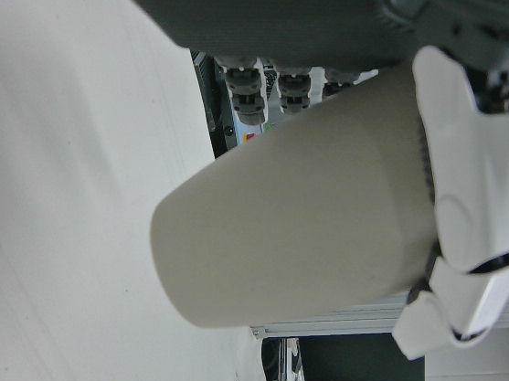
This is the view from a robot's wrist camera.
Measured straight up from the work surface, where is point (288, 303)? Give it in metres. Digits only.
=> 0.170
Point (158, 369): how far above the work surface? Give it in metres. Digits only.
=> 0.000
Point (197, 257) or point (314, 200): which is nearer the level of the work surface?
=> point (197, 257)
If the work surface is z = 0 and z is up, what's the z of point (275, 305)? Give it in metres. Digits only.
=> 0.166
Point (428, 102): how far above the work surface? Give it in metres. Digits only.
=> 0.207
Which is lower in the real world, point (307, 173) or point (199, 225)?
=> point (199, 225)
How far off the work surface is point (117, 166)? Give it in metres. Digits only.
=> 0.000
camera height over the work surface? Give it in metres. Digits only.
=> 0.192
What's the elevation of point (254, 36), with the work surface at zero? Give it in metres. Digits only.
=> 0.174
